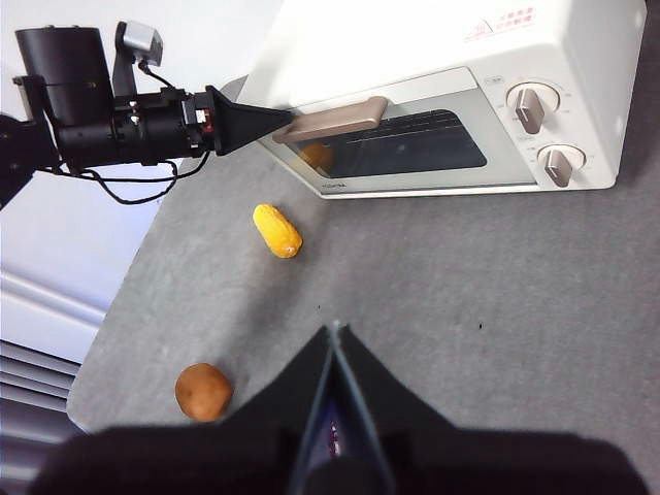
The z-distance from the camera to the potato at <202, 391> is 58 cm.
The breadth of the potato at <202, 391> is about 7 cm.
